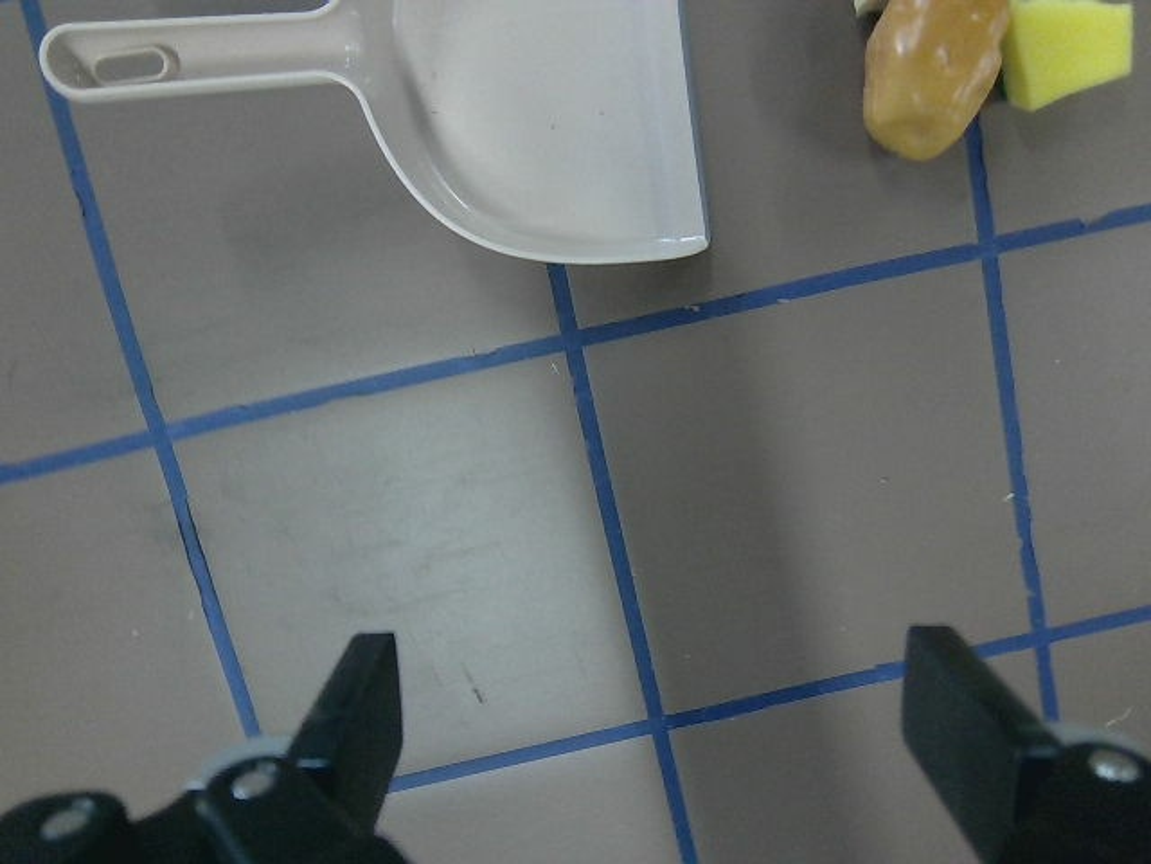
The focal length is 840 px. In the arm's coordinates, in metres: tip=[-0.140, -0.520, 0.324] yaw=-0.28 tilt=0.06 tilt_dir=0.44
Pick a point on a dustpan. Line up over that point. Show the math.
Dustpan: pixel (529, 117)
Where the gripper would land: (597, 405)
Error right in the picture ≈ -0.034 m
Error up in the picture ≈ 0.154 m
Picture right, in the arm's axes = (cos(yaw), sin(yaw)) = (cos(-0.28), sin(-0.28)) = (0.961, -0.276)
Picture up, in the arm's axes = (-sin(yaw), cos(yaw)) = (0.276, 0.961)
Move = error right · picture right + error up · picture up = -0.034 · (0.961, -0.276) + 0.154 · (0.276, 0.961) = (0.010, 0.157) m
Target = tip + move = (-0.140, -0.520) + (0.010, 0.157) = (-0.130, -0.363) m
Length of the move = √(0.010² + 0.157²) = 0.157 m
Already lined up (within 0.02 m)? 0.157 ≥ 0.02, so no
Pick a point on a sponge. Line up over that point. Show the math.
Sponge: pixel (1065, 45)
Where the gripper would land: (597, 405)
Error right in the picture ≈ 0.237 m
Error up in the picture ≈ 0.181 m
Picture right, in the arm's axes = (cos(yaw), sin(yaw)) = (cos(-0.28), sin(-0.28)) = (0.961, -0.276)
Picture up, in the arm's axes = (-sin(yaw), cos(yaw)) = (0.276, 0.961)
Move = error right · picture right + error up · picture up = 0.237 · (0.961, -0.276) + 0.181 · (0.276, 0.961) = (0.278, 0.109) m
Target = tip + move = (-0.140, -0.520) + (0.278, 0.109) = (0.138, -0.411) m
Length of the move = √(0.278² + 0.109²) = 0.299 m
Already lined up (within 0.02 m)? 0.299 ≥ 0.02, so no
